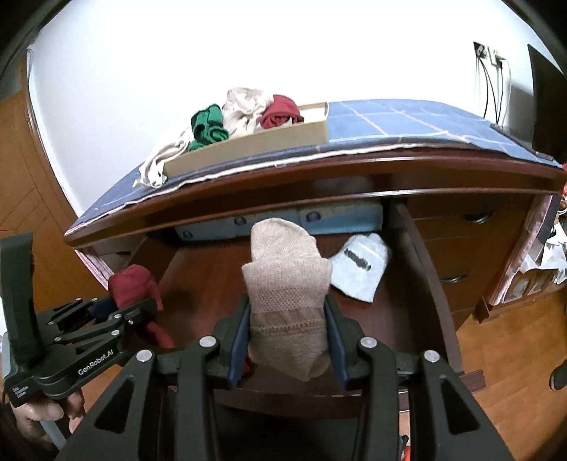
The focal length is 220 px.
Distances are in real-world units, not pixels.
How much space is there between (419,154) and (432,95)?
626 millimetres

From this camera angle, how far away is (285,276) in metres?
0.10

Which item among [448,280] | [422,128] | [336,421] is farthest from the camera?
[448,280]

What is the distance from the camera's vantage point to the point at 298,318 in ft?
0.32

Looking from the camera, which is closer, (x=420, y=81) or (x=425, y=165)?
(x=425, y=165)

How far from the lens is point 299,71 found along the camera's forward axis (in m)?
0.50

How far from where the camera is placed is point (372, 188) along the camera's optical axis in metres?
0.22

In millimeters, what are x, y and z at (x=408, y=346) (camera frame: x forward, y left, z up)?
(185, -128, -109)

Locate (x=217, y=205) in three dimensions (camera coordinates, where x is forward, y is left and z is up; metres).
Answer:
(0.252, 0.083, 0.045)

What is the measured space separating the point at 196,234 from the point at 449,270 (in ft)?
1.63

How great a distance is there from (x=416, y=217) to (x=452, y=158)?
0.384 feet

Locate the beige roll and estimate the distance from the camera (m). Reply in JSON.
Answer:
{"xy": [286, 294], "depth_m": 0.102}

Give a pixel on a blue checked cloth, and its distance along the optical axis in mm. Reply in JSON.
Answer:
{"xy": [397, 120], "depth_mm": 267}

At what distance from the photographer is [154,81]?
486mm

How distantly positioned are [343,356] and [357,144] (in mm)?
203

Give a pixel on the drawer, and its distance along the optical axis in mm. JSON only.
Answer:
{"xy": [430, 284], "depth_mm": 153}

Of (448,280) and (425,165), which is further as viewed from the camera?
(448,280)

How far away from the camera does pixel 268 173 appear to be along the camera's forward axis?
0.21 meters

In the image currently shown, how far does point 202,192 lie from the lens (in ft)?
0.77

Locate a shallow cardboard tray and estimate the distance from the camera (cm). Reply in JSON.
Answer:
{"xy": [255, 145], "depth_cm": 24.4}

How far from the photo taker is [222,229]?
0.38 metres
